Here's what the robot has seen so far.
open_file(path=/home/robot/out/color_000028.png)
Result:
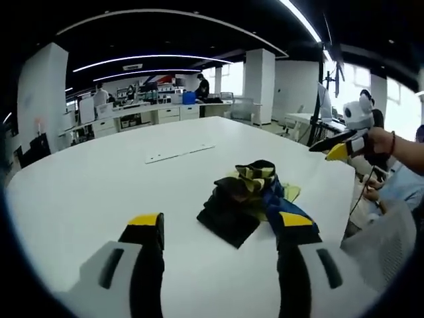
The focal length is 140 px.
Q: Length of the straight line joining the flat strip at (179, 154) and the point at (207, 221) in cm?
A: around 33.0cm
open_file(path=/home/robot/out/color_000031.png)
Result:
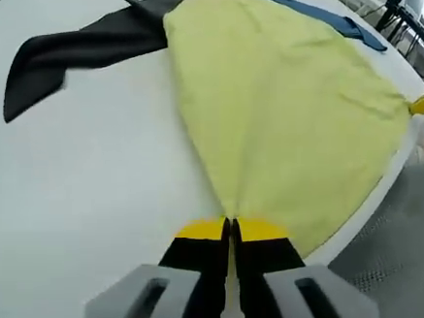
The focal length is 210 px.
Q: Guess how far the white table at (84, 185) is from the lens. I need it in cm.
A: around 12.4cm
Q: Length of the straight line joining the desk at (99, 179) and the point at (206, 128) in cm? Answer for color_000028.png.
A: around 68.0cm
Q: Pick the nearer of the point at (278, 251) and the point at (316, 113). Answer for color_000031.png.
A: the point at (278, 251)
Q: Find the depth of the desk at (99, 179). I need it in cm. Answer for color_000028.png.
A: around 33.5cm
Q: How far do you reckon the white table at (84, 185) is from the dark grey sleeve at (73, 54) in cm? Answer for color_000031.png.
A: around 15.0cm
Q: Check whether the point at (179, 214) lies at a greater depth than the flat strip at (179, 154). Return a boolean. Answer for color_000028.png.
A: false
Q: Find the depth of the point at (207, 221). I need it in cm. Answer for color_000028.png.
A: around 24.7cm
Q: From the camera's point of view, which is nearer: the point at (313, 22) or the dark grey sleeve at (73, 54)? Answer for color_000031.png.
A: the dark grey sleeve at (73, 54)
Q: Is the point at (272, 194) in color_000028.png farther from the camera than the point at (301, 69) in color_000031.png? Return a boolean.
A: true
